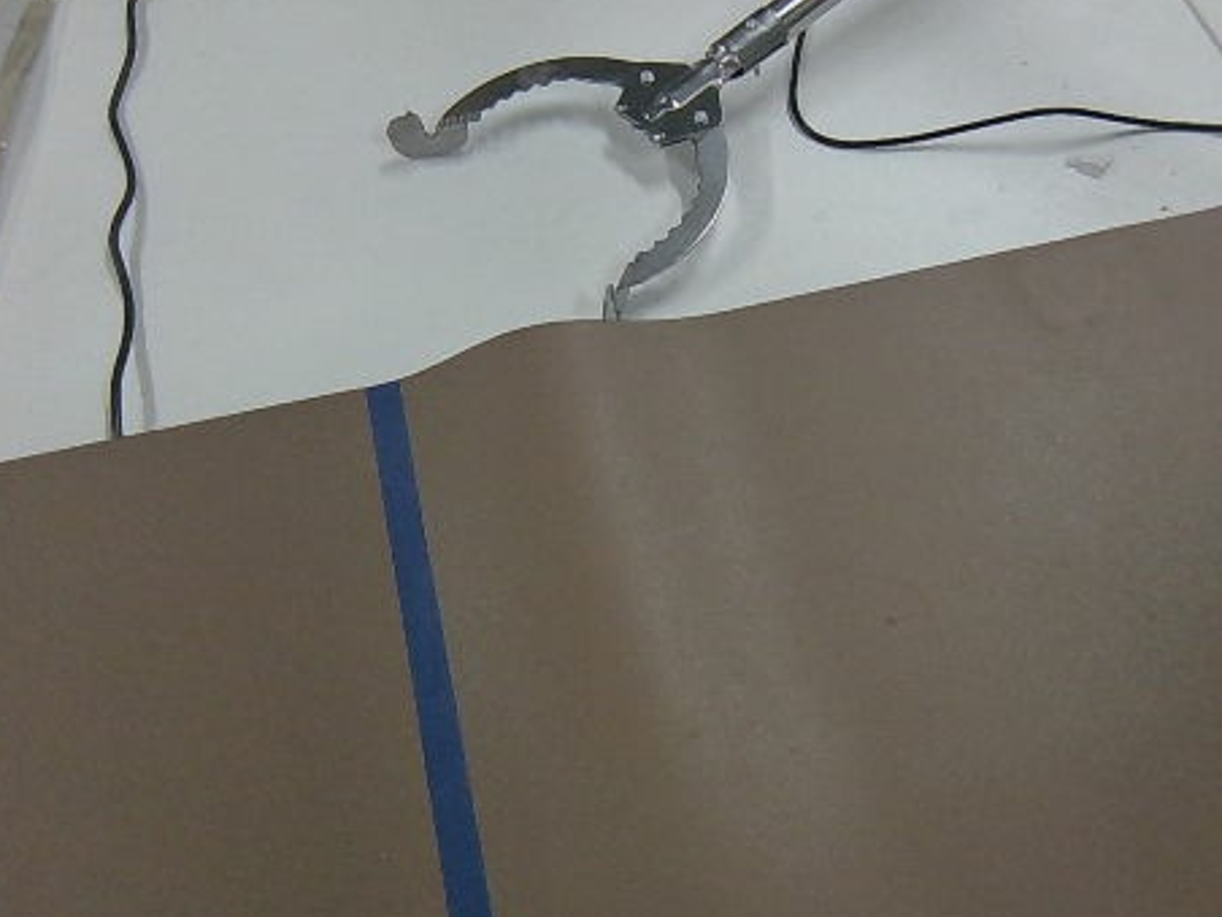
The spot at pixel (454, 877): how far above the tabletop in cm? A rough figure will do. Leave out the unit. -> 10
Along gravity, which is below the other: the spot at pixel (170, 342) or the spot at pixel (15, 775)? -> spot at pixel (170, 342)
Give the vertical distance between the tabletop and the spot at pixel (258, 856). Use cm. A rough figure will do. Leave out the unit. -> 10
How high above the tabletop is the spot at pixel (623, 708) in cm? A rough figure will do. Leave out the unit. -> 10
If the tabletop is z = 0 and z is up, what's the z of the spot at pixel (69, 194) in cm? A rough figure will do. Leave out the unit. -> 0
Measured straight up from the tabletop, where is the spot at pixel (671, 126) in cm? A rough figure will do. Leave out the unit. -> 2
